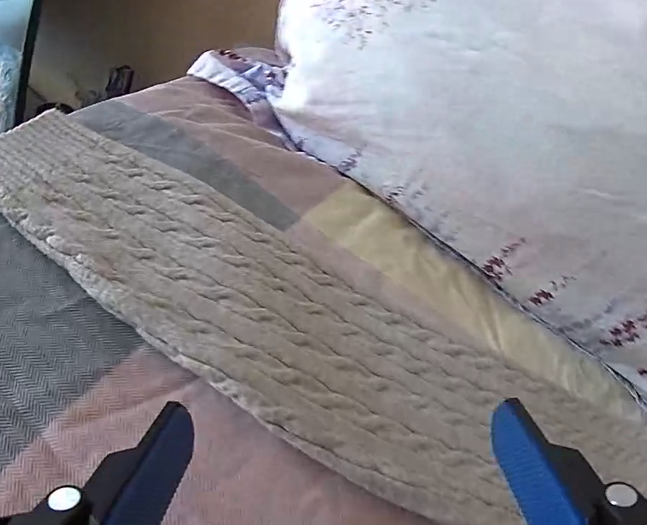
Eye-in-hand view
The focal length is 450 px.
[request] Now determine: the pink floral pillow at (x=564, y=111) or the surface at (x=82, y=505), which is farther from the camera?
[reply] pink floral pillow at (x=564, y=111)
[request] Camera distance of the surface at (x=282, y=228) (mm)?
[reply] 238
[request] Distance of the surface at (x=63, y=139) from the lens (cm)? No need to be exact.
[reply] 21
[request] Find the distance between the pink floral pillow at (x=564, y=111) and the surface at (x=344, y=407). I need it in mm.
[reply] 209
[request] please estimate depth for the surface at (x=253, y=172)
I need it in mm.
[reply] 263
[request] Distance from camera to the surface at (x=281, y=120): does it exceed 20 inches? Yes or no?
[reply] No
